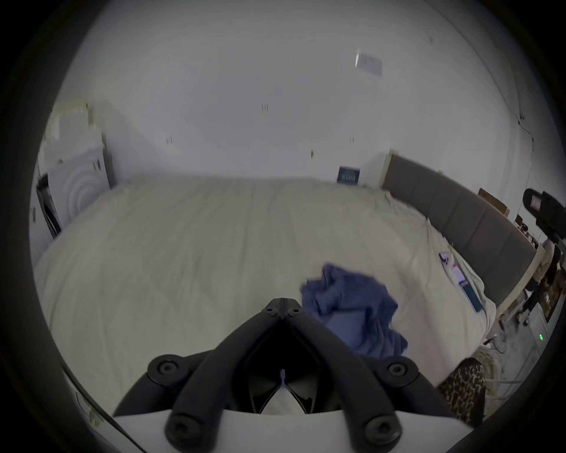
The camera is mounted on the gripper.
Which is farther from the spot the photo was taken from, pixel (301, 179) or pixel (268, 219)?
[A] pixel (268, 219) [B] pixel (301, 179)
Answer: B
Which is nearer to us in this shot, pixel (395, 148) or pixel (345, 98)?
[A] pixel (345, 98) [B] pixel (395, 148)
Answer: A
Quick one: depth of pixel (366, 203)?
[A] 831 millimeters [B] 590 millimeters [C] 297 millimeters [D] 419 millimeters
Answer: A
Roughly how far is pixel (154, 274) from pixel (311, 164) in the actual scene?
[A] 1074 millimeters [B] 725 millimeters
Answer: A
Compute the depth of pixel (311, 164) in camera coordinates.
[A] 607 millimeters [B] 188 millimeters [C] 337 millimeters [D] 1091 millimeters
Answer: D
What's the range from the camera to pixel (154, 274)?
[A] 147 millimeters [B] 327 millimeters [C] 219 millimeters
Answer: B
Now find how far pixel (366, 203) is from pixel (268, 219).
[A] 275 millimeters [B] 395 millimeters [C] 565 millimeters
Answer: C
